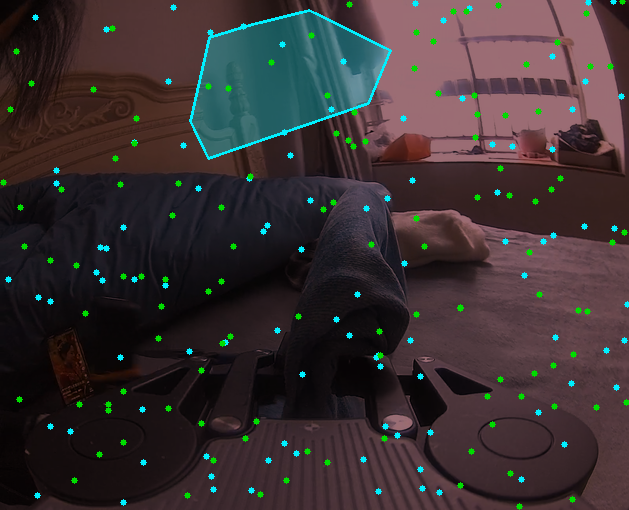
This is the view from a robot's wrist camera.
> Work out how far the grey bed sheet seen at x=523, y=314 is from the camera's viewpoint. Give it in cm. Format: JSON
{"answer_cm": 35.9}
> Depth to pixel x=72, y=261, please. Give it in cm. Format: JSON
{"answer_cm": 40.5}
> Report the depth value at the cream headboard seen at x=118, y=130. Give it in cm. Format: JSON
{"answer_cm": 81.8}
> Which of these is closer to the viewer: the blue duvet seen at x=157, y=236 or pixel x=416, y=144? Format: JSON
{"answer": "blue duvet seen at x=157, y=236"}
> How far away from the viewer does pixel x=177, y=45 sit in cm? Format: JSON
{"answer_cm": 92.5}
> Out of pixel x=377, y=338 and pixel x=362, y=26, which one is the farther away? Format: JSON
{"answer": "pixel x=362, y=26"}
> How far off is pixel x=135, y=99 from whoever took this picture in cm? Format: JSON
{"answer_cm": 83.4}
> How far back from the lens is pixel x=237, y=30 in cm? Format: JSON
{"answer_cm": 113.4}
